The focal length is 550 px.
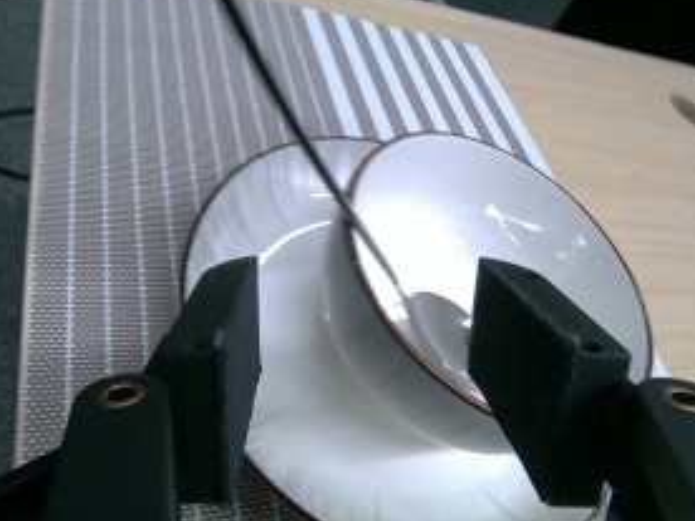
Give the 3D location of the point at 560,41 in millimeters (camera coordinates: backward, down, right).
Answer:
(-514, -202, 196)

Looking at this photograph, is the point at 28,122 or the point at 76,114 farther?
the point at 28,122

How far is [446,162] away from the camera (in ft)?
0.68

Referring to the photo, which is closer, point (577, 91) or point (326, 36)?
point (326, 36)

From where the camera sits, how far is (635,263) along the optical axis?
1.140 feet

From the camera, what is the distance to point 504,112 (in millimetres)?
394

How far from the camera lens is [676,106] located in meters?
0.53

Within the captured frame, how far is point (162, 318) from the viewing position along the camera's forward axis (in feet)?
0.67

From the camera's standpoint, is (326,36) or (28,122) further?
(28,122)

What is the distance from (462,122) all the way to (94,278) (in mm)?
256

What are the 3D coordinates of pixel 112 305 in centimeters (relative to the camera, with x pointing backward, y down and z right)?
(-19.9, 1.7, -8.8)

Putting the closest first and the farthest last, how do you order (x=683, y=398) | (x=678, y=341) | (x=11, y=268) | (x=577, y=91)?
(x=683, y=398) → (x=678, y=341) → (x=577, y=91) → (x=11, y=268)

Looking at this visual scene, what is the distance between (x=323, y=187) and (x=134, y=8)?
16.4 centimetres

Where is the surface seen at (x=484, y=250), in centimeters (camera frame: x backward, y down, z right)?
(-21.9, -0.4, 5.4)

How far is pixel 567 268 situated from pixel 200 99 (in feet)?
0.64

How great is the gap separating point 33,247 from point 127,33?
0.15 metres

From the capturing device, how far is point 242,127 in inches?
11.08

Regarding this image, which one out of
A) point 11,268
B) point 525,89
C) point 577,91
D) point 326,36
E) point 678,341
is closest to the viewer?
point 678,341

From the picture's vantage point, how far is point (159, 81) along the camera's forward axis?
0.912 ft

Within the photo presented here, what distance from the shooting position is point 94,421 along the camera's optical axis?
0.06 meters

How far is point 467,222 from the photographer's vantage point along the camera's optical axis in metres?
0.22

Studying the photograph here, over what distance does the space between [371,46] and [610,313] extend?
10.04 inches

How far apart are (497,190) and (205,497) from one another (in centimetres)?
17.4
